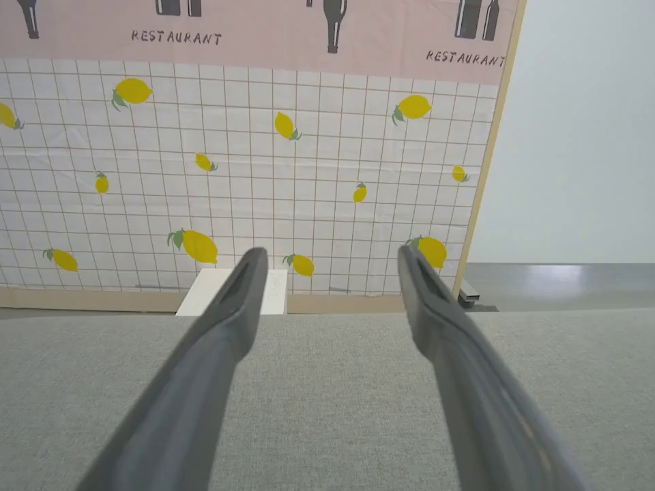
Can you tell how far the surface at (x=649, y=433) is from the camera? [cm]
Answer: approx. 23.3 centimeters
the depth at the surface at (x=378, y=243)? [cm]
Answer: approx. 86.0 centimeters
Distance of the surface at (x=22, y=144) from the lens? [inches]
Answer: approx. 27.2 inches
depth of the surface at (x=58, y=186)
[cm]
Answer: approx. 73.6 centimeters
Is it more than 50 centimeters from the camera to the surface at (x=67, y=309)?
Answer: yes
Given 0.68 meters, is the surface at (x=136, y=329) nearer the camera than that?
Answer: yes
